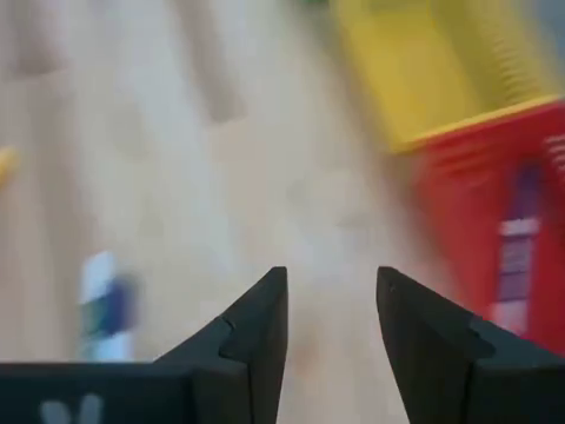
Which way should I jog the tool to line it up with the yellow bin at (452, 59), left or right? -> right
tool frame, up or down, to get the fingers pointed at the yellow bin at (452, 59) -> up
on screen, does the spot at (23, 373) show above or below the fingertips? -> below
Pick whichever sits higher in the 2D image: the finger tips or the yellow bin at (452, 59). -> the yellow bin at (452, 59)
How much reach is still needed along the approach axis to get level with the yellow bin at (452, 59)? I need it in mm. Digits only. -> 244
